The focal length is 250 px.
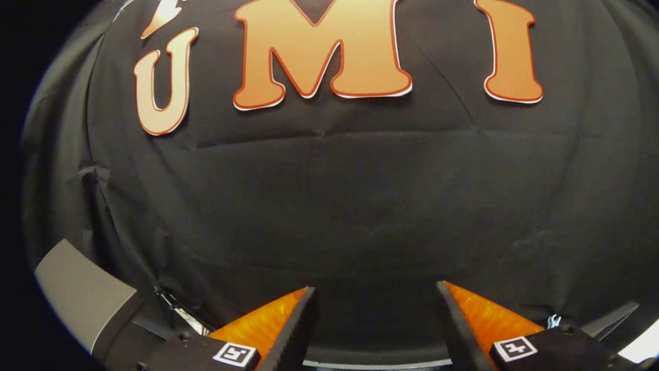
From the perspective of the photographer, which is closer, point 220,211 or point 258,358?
point 258,358

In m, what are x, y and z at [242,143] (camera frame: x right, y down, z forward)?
(-0.201, -0.109, 0.534)

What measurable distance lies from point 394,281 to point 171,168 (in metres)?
0.715

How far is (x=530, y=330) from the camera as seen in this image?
6.1cm

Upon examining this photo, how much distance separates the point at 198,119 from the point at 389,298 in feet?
2.420

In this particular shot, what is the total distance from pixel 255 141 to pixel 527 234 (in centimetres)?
71.9

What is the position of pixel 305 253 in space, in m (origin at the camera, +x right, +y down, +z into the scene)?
(-0.064, 0.192, 0.598)

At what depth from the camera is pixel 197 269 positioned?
0.742 metres

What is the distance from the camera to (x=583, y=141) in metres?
0.363

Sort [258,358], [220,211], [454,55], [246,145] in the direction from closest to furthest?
[258,358] < [454,55] < [246,145] < [220,211]

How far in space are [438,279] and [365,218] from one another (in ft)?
0.928

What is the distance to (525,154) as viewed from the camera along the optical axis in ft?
1.368

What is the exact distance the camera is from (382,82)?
43.1 cm

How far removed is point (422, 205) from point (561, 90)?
0.481 metres

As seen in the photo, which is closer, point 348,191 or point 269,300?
point 348,191

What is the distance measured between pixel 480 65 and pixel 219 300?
44.92 inches

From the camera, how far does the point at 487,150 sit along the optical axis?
43.4 centimetres

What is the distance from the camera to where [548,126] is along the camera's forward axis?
38.1 centimetres

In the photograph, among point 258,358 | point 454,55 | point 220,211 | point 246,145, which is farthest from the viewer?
point 220,211

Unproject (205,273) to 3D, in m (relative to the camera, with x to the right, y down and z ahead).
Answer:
(-0.446, 0.337, 0.738)

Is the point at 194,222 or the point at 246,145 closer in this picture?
the point at 246,145

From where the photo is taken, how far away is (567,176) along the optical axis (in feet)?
1.330

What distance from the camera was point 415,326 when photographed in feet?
2.069
